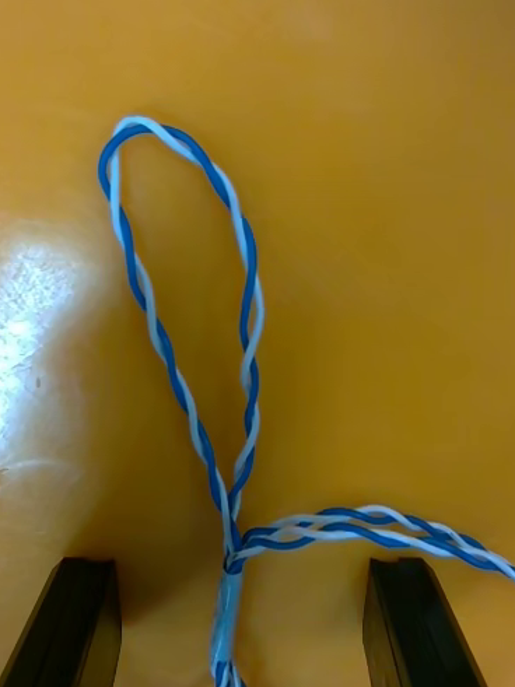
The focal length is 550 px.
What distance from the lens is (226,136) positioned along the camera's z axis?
0.235 ft

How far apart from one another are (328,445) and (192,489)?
0.080 feet

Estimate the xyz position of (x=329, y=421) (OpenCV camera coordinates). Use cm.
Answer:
(1.2, 1.2, 9.0)

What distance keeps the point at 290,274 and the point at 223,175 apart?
17mm

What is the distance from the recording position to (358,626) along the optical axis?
0.362 feet

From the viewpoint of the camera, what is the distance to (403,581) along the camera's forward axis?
96mm

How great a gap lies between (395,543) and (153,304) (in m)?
0.061

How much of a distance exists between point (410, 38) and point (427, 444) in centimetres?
6.1

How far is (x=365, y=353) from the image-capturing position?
85 mm

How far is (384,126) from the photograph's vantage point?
71 millimetres

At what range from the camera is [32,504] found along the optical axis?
0.097 m

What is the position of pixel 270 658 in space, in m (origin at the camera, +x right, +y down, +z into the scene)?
(0.003, 0.063, 0.114)

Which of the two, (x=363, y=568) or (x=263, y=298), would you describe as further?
(x=363, y=568)

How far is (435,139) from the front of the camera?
7.2 centimetres

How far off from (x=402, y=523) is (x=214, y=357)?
0.150ft

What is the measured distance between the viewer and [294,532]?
100 mm

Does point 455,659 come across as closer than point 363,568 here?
Yes

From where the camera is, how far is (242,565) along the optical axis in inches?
3.98

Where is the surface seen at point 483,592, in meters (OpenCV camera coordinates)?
(0.042, 0.047, 0.107)

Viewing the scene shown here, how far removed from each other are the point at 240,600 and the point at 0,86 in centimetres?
9.4

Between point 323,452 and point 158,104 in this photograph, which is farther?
point 323,452
